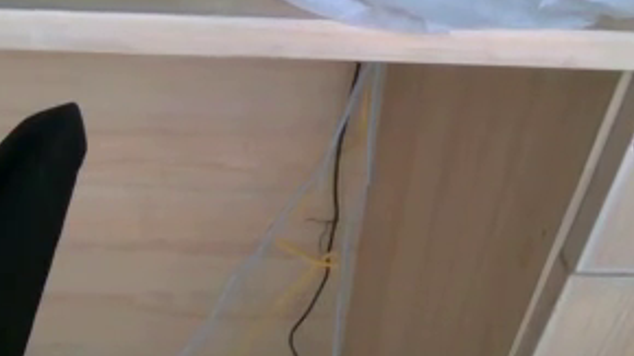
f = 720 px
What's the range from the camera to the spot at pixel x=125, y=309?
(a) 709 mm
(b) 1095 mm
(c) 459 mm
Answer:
b
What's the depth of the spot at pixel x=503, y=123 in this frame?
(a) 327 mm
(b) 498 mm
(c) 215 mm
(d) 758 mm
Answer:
b
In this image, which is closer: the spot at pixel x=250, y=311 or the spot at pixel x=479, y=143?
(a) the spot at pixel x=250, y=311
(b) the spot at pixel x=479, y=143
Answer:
b
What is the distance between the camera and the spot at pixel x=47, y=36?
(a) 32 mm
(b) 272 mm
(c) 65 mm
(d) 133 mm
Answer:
b
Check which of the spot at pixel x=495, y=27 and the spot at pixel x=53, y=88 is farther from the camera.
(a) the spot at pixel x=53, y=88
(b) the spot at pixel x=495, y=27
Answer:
a
